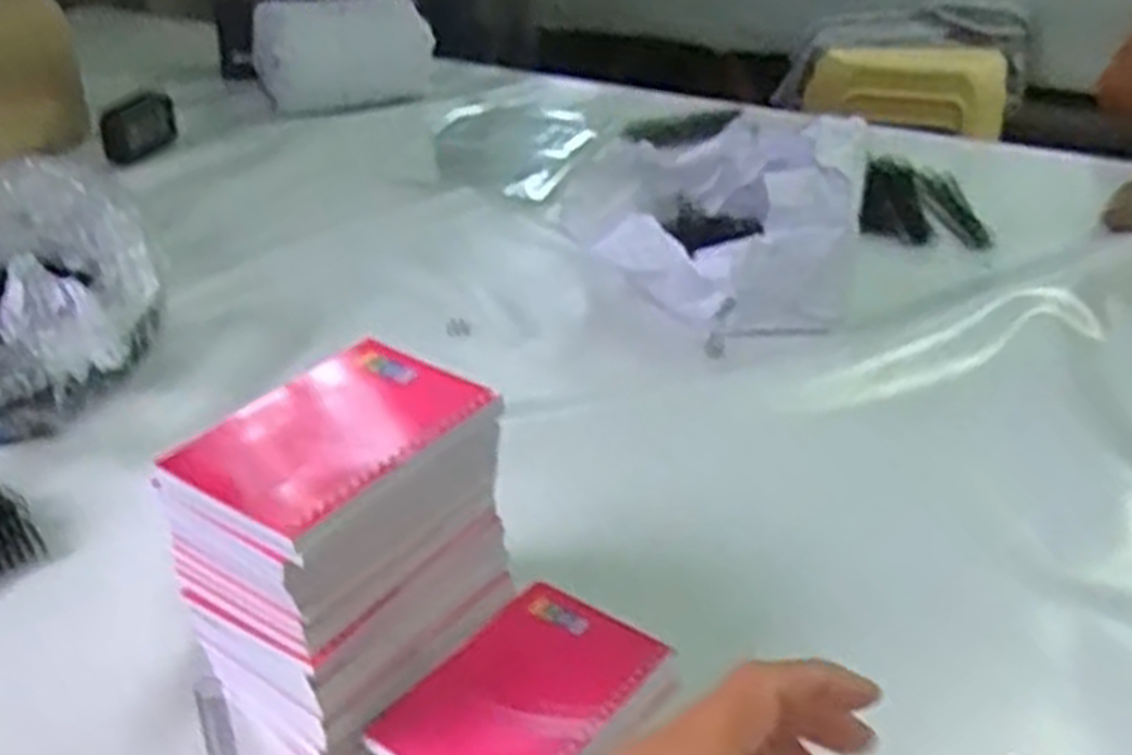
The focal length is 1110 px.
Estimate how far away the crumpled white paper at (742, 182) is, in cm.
88.5
